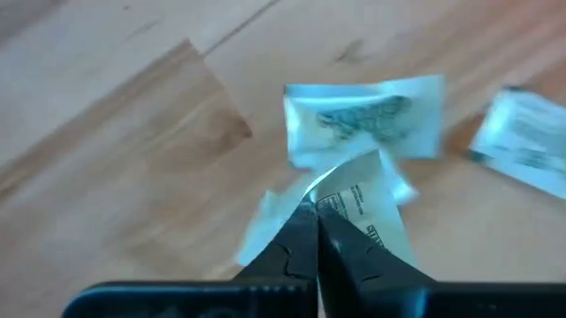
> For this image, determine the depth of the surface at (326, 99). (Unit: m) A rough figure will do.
About 0.12 m.
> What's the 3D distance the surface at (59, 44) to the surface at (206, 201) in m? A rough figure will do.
About 0.08 m.
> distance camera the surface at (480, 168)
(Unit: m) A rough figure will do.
About 0.14 m.
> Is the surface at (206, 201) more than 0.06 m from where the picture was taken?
Yes.
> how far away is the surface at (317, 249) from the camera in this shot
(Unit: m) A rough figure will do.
About 0.08 m.
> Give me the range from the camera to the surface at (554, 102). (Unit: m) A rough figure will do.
About 0.13 m.
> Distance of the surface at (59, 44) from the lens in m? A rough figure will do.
About 0.11 m.
